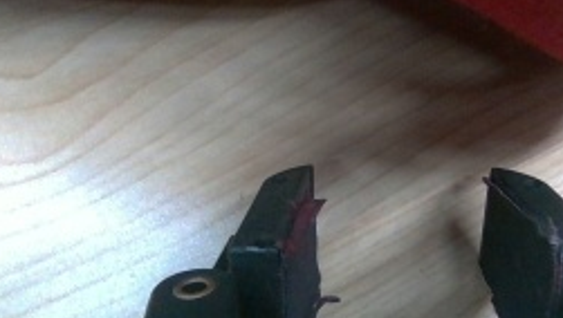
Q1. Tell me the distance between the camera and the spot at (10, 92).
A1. 14.0 centimeters

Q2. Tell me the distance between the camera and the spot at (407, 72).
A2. 12.9 centimeters

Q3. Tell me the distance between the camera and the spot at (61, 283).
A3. 11.7 centimeters

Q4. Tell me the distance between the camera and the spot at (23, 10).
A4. 15.1 centimeters

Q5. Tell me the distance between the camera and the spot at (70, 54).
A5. 14.3 centimeters

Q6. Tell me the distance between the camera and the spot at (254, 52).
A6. 13.7 centimeters

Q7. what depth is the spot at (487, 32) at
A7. 13.2 centimeters

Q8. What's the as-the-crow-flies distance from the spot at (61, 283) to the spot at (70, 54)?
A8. 6.2 centimeters

